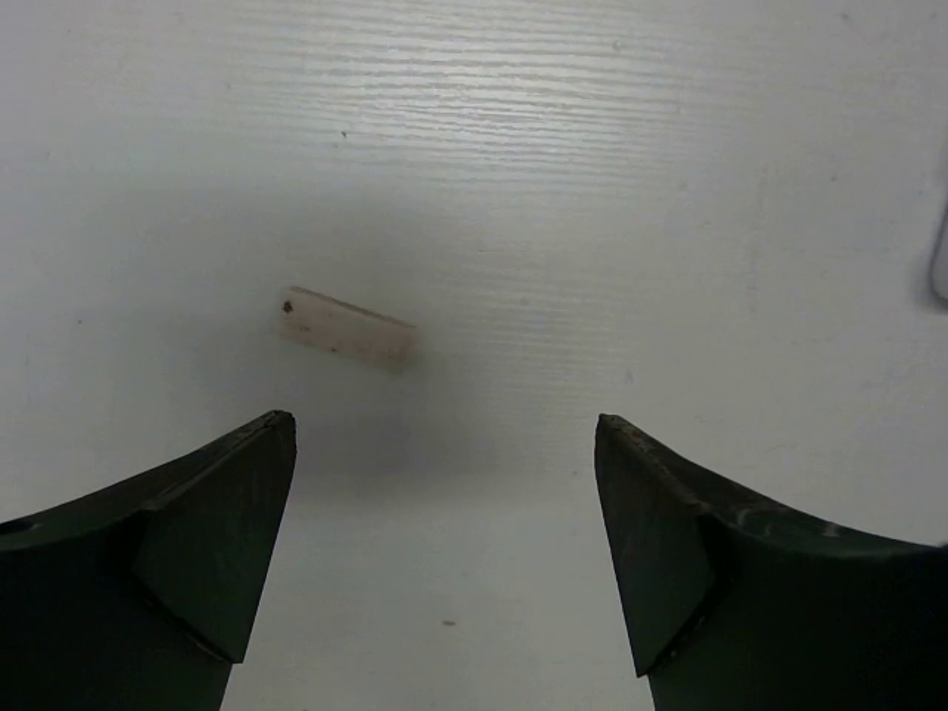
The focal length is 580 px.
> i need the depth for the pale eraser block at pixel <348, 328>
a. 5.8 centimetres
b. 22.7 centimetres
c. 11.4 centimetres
b
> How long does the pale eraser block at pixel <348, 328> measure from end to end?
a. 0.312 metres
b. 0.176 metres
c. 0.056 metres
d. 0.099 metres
c
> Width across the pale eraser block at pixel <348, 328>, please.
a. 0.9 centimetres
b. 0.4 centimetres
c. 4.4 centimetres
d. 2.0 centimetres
d
